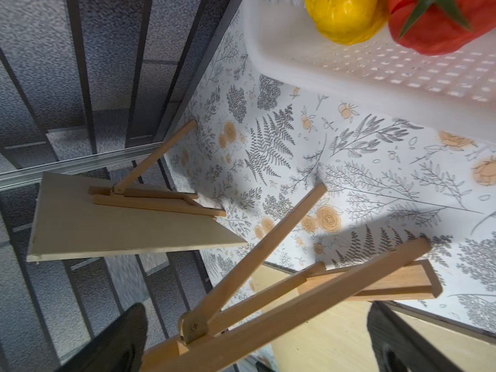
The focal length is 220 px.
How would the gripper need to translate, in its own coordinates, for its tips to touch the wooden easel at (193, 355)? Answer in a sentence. Your fingertips get to the wooden easel at (193, 355) if you move the hand 40 mm to the left, 64 mm down and 19 mm forward.
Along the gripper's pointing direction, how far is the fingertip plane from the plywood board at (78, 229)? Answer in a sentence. Along the tool axis, the plywood board at (78, 229) sits beyond the tool tip by 178 mm.
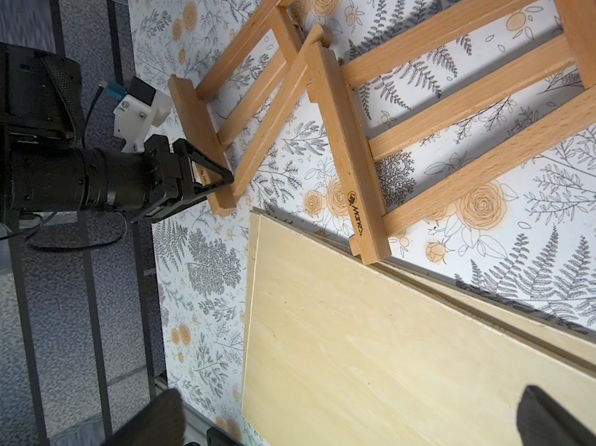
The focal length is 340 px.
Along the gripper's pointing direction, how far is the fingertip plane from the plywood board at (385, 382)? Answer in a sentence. Along the tool axis, the plywood board at (385, 382) sits beyond the tool tip by 177 mm.
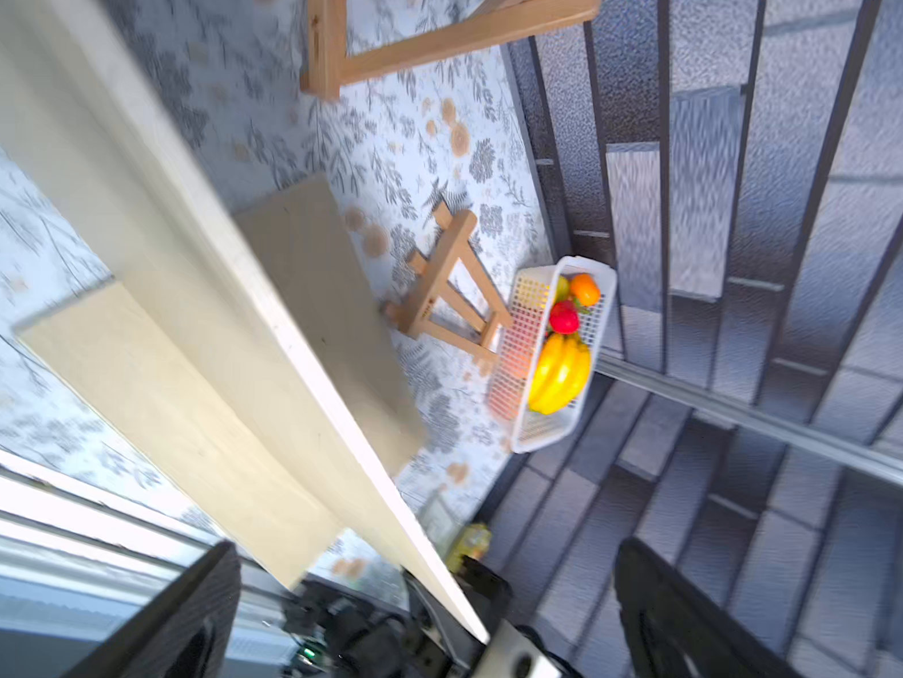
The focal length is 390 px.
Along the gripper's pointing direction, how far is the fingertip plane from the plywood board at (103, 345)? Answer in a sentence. Along the tool axis, the plywood board at (103, 345) sits beyond the tool tip by 238 mm.
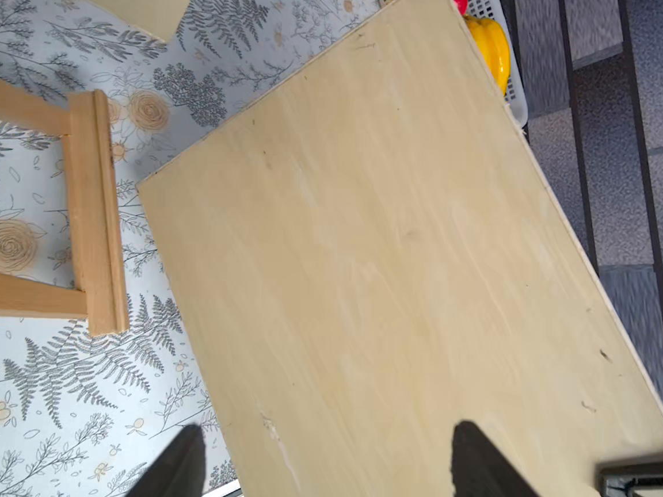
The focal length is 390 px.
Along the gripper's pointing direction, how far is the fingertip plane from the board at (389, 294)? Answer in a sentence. Along the tool axis, the board at (389, 294) sits beyond the tool tip by 160 mm.
